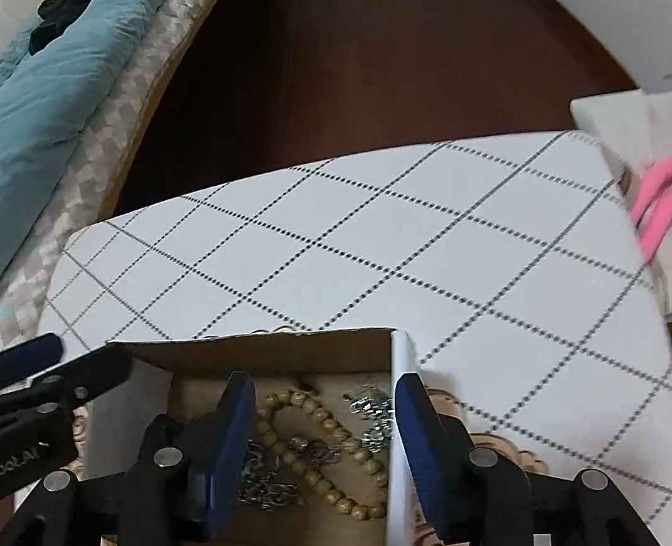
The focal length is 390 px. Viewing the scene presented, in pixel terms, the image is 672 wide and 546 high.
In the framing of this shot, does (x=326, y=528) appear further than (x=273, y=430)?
No

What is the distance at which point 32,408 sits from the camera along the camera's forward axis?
97mm

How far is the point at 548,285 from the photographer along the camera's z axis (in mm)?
211

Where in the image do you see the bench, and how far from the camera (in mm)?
(452, 246), 242 mm

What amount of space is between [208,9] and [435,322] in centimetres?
111.8

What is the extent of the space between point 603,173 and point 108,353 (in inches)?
12.90

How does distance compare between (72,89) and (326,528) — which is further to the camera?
(72,89)

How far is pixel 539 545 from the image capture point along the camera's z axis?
14.8 centimetres

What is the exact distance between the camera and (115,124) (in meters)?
0.53

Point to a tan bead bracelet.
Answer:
(327, 452)

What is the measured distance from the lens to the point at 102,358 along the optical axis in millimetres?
144

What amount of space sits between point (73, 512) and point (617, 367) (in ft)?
0.82

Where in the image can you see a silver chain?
(267, 484)

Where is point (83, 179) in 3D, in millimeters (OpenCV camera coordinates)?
(-362, -139, 462)

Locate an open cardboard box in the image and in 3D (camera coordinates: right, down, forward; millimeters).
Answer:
(264, 359), at (-38, 46, 202)

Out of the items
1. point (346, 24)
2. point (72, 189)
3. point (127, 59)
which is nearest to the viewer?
point (72, 189)

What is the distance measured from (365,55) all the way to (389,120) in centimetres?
34.6

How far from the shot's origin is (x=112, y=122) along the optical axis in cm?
52.5

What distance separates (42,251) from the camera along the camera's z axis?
40.0cm

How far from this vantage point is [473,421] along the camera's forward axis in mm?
192

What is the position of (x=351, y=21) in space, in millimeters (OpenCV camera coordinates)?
(64, -945, 1236)
